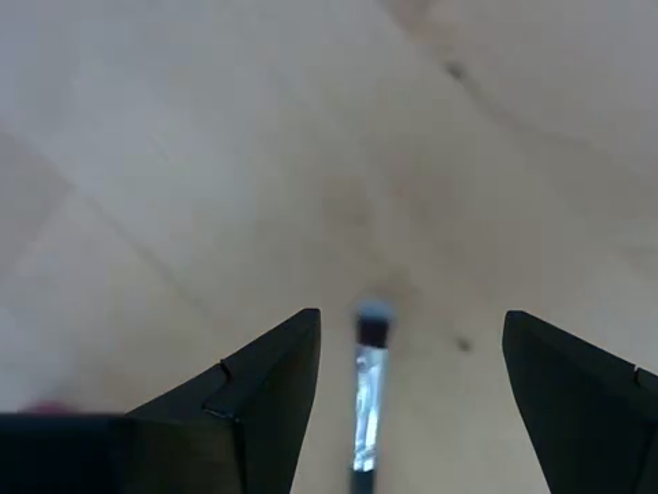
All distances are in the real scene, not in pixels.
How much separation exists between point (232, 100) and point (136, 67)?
1.06 inches

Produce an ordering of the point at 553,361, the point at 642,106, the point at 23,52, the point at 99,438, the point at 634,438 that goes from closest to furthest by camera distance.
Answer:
the point at 99,438
the point at 634,438
the point at 553,361
the point at 642,106
the point at 23,52

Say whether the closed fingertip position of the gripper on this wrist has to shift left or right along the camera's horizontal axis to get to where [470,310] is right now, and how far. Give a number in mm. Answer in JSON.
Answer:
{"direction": "right", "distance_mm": 20}

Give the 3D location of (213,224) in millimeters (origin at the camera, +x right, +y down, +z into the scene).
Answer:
(-32, -6, 129)

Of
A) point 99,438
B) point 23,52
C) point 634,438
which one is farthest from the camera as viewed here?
point 23,52

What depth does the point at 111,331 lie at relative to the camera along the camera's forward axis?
0.141 m

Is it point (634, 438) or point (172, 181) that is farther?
point (172, 181)

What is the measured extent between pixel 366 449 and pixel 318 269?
58mm

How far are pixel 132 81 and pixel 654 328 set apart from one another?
159 millimetres

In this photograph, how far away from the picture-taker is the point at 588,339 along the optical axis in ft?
0.393

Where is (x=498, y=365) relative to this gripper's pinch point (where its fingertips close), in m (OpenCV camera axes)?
(0.029, 0.015, 0.017)

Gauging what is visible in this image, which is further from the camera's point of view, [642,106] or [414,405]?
[414,405]

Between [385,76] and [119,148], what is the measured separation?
2.98 inches

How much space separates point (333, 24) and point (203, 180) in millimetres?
54

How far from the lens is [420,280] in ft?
0.405

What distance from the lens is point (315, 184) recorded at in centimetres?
12.2

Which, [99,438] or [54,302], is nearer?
[99,438]

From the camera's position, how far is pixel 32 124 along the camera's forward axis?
0.131m

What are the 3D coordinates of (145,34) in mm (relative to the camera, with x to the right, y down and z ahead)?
(-48, -55, 121)

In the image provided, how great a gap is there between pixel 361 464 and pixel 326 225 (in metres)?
0.075

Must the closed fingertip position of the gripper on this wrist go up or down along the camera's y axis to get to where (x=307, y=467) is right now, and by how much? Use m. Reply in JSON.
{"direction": "down", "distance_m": 0.050}

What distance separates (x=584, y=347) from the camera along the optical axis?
0.259 ft

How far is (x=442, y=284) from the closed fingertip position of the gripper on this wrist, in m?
0.021

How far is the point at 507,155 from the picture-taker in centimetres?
11.3

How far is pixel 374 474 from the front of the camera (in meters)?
0.138

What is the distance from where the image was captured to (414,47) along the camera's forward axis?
0.111 m

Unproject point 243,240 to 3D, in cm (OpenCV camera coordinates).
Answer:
(-2.4, -0.2, 12.9)
